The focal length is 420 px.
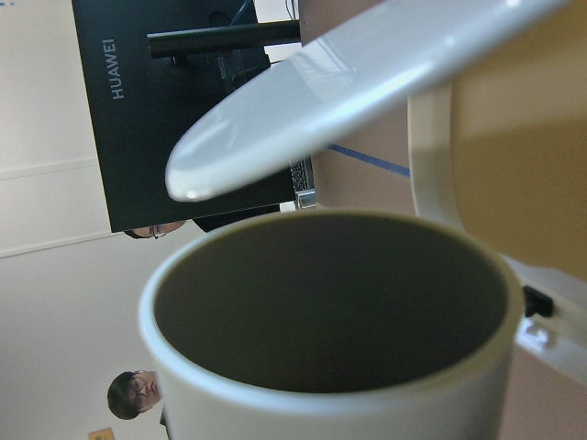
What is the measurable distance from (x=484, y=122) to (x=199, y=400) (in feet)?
0.53

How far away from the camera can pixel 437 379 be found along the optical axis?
8.5cm

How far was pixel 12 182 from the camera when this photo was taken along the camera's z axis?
2.27 metres

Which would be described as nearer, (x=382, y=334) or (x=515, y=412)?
(x=382, y=334)

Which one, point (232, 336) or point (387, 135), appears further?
point (387, 135)

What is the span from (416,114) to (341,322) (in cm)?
9.1

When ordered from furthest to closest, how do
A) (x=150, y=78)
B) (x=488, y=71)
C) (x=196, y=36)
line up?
(x=150, y=78)
(x=196, y=36)
(x=488, y=71)

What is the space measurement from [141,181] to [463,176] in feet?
2.02

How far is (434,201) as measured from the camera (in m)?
0.18

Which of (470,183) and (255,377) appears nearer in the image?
(255,377)

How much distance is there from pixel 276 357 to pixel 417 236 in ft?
0.21

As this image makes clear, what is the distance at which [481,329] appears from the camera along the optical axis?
0.12 meters

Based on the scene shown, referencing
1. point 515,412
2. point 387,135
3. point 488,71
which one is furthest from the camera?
point 387,135

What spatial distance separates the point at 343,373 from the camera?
0.498ft

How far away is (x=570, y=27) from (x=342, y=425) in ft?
0.61

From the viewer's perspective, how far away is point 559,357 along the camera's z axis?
0.430 feet

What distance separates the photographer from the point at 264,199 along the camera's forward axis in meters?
0.76

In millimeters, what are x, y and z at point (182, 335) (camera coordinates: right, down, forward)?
(-32, 33, 120)

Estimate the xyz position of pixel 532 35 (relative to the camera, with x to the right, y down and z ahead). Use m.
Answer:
(0.100, -0.077, 0.177)

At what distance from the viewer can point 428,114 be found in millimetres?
175

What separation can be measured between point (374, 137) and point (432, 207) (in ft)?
1.11

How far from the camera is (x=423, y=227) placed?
0.14 metres

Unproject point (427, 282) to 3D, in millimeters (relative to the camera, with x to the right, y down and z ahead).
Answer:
(43, 21, 137)
